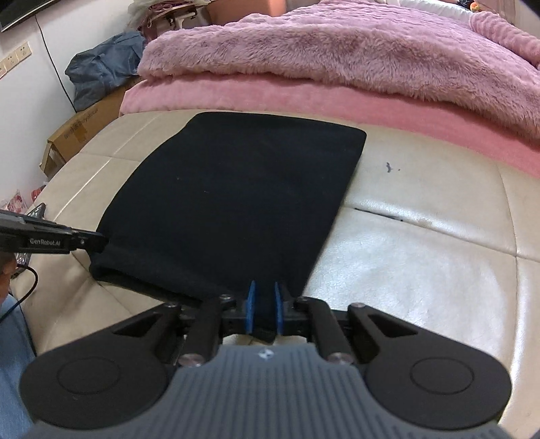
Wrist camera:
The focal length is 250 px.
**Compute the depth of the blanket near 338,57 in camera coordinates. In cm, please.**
It's 32.2 centimeters away.

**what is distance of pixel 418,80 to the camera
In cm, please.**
It's about 27.0 centimeters away.

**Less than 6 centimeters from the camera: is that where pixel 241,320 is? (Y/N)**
N

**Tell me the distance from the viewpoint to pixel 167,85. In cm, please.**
It's about 50.0 centimeters away.

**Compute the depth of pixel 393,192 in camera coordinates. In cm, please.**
It's about 22.0 centimeters away.

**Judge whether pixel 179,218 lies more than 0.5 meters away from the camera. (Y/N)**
N

